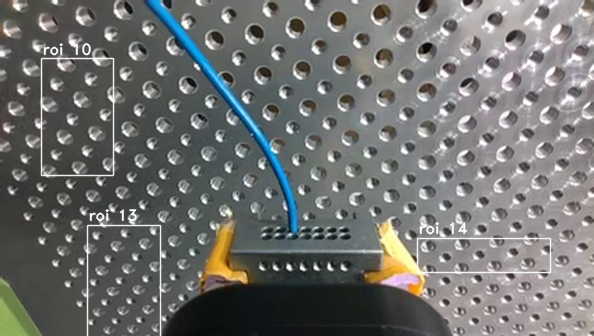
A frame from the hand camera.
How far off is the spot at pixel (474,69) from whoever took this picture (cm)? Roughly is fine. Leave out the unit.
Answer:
21
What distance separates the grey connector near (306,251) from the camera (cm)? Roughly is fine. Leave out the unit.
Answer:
11
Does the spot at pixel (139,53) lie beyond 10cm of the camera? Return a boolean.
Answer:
true
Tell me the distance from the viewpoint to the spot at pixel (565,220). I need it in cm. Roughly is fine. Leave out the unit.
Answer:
25
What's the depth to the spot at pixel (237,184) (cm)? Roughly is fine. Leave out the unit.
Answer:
25
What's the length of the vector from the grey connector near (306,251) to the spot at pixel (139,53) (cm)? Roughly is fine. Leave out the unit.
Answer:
16
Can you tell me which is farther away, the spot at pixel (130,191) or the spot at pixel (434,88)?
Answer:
spot at pixel (130,191)
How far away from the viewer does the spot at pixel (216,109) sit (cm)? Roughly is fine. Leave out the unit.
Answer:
23
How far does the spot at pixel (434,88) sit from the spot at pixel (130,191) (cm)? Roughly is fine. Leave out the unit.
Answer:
18
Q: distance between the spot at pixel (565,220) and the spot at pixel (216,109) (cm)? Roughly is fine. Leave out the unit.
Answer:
21
